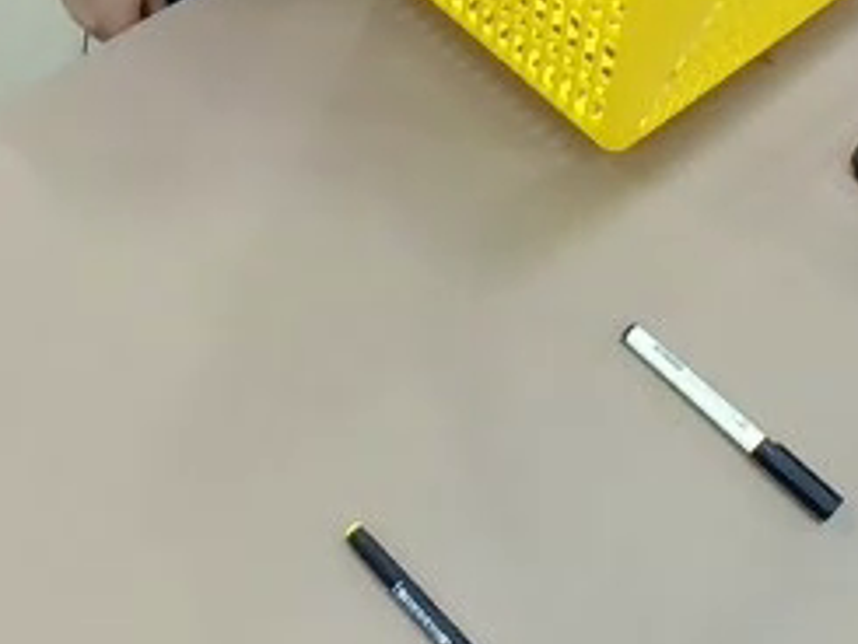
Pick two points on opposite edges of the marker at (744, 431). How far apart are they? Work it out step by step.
Physical span ≈ 13.8 cm
Edge pixels: (630, 328), (835, 513)
Apparent span = √((835 - 630)² + (513 - 328)²) = 276 px
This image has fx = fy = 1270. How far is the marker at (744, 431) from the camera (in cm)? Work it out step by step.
Depth = focal length × physical span / apparent span = 1270 × 13.8 / 276 = 63.5 cm
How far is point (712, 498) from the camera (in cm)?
59.9
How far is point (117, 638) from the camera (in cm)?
53.4
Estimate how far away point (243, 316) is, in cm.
61.2
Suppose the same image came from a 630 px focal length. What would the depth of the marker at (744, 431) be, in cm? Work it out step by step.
Depth = focal length × physical span / apparent span = 630 × 13.8 / 276 = 31.5 cm
